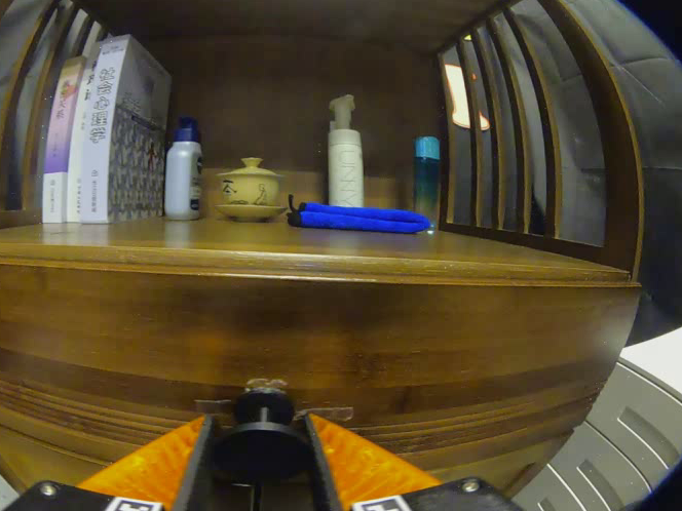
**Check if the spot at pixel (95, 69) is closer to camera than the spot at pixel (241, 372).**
no

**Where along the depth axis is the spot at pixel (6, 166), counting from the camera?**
18.6 cm

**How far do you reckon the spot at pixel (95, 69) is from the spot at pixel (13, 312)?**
31.7 cm

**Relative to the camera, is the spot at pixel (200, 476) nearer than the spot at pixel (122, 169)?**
yes

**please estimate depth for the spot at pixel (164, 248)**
12.8 cm

